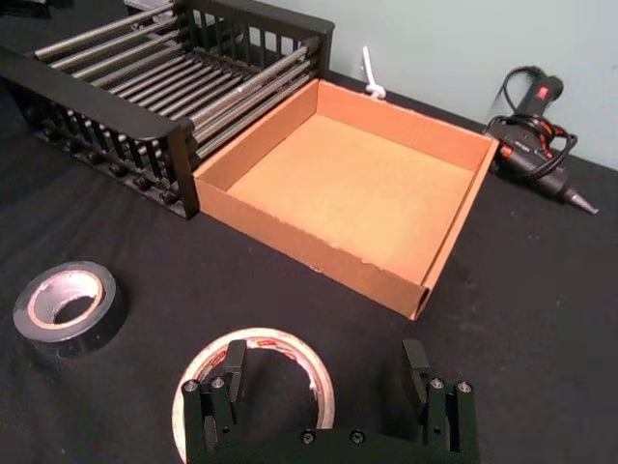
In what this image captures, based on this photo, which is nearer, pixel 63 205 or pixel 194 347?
pixel 194 347

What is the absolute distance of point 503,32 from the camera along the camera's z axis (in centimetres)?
38.9

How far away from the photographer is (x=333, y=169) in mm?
374

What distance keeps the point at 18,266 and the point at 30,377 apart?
0.316 feet

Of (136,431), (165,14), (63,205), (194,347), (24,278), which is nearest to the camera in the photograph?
(136,431)

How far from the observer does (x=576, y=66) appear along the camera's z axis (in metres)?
0.372

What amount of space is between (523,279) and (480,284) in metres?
0.037

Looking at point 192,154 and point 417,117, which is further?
point 417,117

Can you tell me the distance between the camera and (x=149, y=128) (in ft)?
0.846

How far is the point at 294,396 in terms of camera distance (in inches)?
9.06

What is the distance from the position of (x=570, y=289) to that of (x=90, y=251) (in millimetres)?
374

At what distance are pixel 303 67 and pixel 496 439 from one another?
1.182 ft

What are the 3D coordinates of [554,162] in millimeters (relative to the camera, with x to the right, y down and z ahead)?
(219, -67, 339)

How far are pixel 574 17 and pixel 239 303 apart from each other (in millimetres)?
397

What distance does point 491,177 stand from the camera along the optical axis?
14.88 inches

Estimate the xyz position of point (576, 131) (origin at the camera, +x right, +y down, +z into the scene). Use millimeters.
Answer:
(287, -114, 407)

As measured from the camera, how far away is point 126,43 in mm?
422

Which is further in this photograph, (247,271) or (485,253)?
(485,253)

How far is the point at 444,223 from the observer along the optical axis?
332 mm

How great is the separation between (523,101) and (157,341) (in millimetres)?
400

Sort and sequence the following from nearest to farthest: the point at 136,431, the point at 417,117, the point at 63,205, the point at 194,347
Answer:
the point at 136,431 → the point at 194,347 → the point at 63,205 → the point at 417,117

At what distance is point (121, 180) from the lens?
0.347 m

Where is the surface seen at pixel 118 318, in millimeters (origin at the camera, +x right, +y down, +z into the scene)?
(-127, 53, 249)
